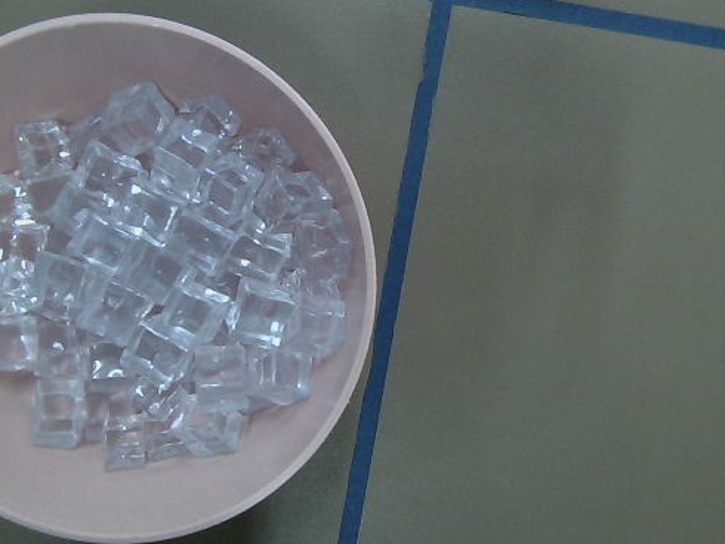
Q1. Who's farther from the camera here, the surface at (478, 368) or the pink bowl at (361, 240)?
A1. surface at (478, 368)

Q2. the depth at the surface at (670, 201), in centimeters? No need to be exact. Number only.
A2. 35

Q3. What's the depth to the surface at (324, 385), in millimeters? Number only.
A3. 295

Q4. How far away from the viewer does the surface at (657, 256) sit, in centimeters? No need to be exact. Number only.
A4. 35

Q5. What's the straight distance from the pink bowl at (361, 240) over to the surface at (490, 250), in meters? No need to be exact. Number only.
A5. 0.11

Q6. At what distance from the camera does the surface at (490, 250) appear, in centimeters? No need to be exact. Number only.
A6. 35

